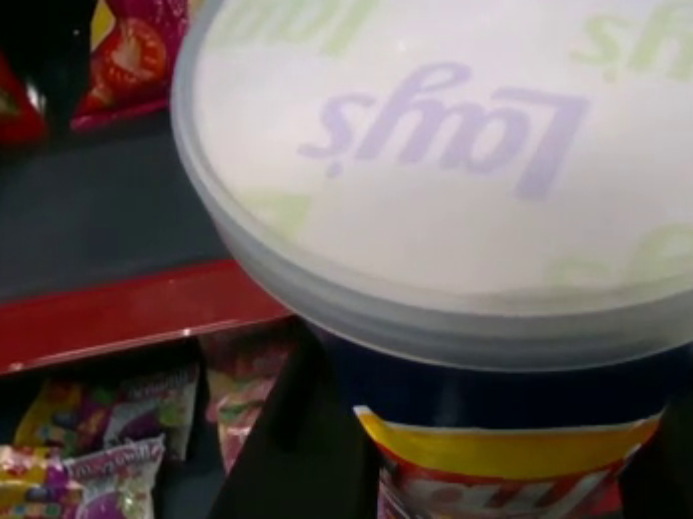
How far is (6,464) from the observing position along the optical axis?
0.798 metres

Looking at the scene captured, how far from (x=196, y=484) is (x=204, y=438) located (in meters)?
0.054

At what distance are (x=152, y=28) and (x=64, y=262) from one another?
0.174 meters

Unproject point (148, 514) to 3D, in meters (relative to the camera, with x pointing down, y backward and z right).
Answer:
(0.268, -0.708, -0.203)

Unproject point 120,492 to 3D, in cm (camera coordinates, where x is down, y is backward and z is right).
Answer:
(24.9, -72.4, -23.6)

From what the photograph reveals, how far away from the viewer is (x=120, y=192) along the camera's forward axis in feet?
1.451

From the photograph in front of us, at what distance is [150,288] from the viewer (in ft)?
1.229

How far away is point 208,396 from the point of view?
0.819 meters

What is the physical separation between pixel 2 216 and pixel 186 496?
1.341 ft

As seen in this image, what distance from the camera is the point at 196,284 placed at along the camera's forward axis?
37.2cm

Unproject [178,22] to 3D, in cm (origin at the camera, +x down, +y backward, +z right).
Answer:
(-16.0, -46.4, -11.0)

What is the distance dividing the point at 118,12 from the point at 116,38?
0.017 meters

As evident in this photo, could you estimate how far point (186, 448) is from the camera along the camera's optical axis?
2.511 feet

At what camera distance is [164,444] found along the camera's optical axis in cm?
76.0

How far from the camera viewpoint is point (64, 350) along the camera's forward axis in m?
0.396

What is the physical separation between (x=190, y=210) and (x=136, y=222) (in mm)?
33

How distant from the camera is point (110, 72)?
0.481m

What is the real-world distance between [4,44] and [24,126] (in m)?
0.087
